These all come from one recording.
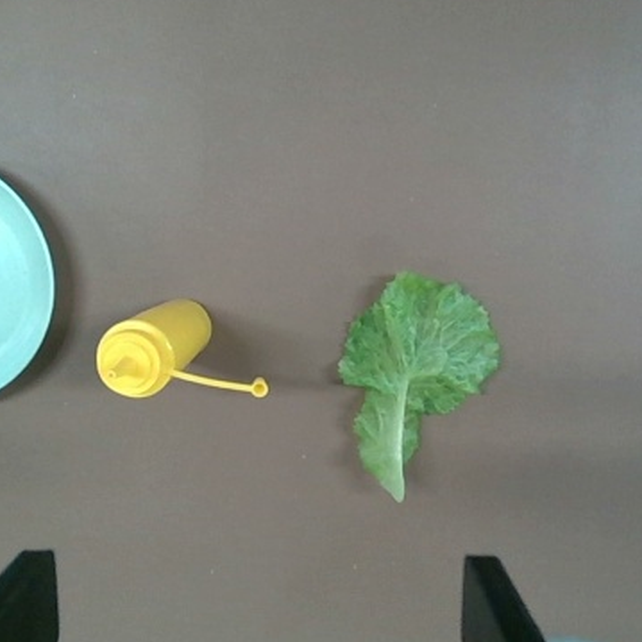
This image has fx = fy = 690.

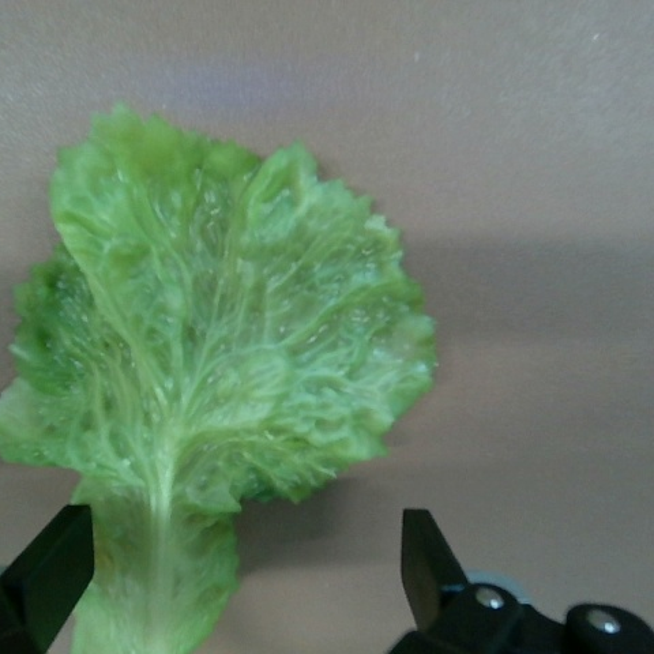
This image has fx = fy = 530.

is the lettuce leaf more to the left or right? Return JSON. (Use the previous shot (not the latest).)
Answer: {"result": "right"}
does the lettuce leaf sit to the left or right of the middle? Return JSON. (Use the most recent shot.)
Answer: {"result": "left"}
